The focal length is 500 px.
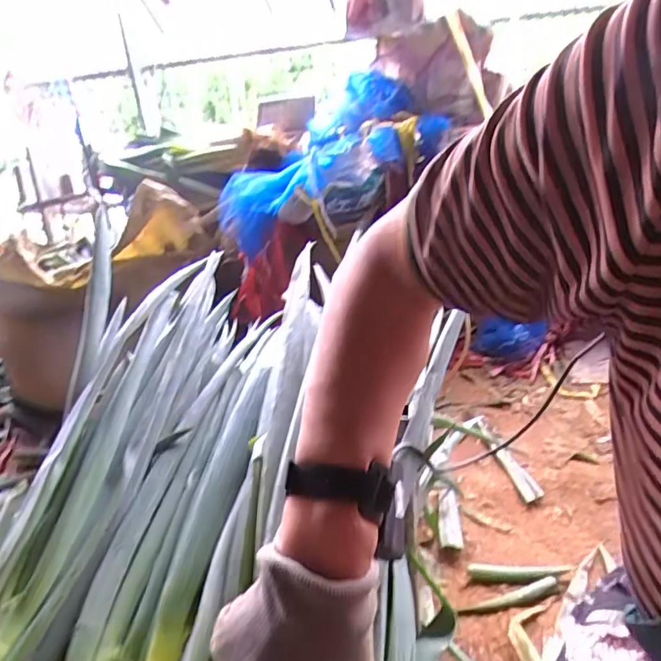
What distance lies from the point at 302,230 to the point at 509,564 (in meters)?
0.868

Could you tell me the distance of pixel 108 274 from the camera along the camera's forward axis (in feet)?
1.910

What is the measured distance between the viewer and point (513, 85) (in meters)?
1.525

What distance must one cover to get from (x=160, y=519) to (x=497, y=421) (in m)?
0.857

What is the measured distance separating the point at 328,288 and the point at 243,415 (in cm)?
21.4

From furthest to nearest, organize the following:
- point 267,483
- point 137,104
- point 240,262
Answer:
point 137,104, point 240,262, point 267,483

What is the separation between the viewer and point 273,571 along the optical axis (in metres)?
0.306

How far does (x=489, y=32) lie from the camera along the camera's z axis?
4.438 feet

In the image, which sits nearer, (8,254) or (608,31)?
(608,31)

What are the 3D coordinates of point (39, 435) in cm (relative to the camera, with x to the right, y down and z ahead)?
(-74.1, 26.6, 126.7)

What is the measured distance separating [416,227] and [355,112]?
4.145 feet

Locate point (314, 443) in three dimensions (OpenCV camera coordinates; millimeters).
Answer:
(-11, 76, 334)

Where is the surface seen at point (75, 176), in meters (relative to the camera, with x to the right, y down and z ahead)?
(-1.001, -0.607, 1.957)

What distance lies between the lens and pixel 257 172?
1.335m

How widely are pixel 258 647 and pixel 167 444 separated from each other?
0.878 feet

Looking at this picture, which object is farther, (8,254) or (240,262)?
(240,262)

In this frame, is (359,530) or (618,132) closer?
(618,132)

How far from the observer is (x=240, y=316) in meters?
1.332

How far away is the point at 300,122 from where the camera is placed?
1.763 m

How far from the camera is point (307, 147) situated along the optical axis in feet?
4.997

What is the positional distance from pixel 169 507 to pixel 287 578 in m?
0.224

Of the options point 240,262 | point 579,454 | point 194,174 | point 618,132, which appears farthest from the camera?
point 194,174

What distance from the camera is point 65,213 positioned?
183.4cm
